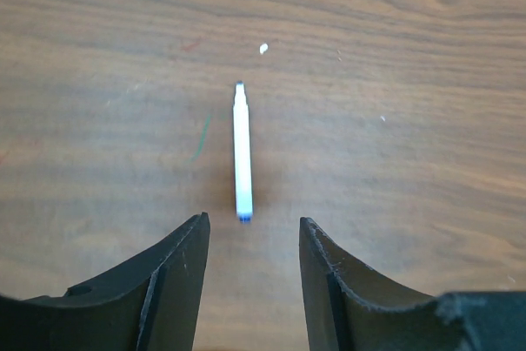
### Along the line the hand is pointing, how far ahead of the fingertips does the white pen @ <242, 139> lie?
0.071 m

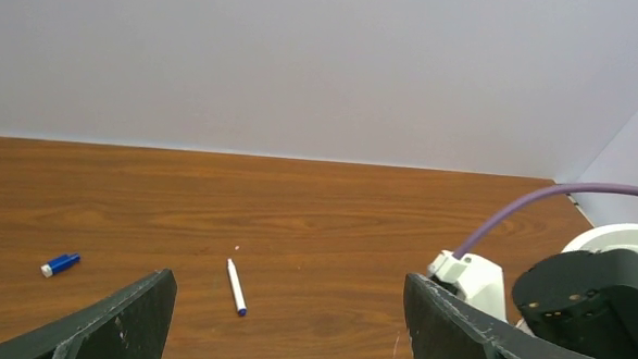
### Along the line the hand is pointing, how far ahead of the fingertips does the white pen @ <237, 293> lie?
0.193 m

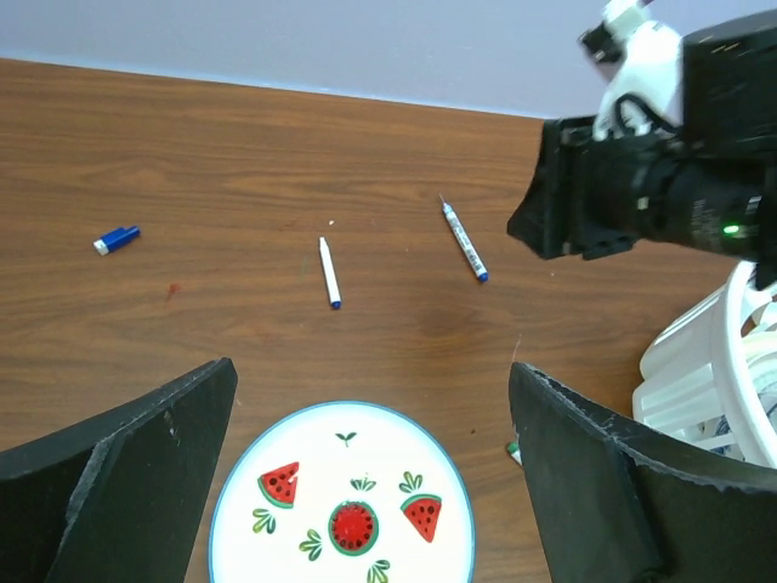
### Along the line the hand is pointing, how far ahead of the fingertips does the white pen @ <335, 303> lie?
0.228 m

